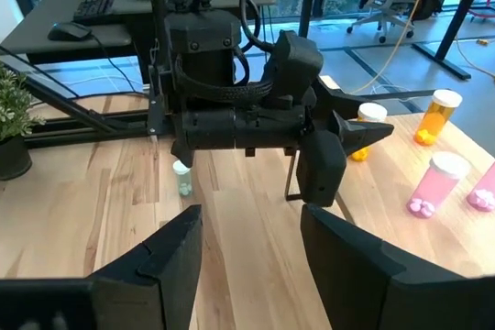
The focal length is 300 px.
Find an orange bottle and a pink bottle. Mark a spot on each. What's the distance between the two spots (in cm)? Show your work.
Orange bottle: at (447, 99), depth: about 31.6 cm
Pink bottle: at (449, 168), depth: about 23.8 cm
Difference across the image: about 9.2 cm
Depth difference = 31.6 - 23.8 = 7.8 cm
Distance = sqrt(difference across the image^2 + depth difference^2) = sqrt(9.2^2 + 7.8^2) = 12.1 cm
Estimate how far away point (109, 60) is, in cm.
87.6
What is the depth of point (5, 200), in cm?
49.4
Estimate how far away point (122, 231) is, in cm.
44.7
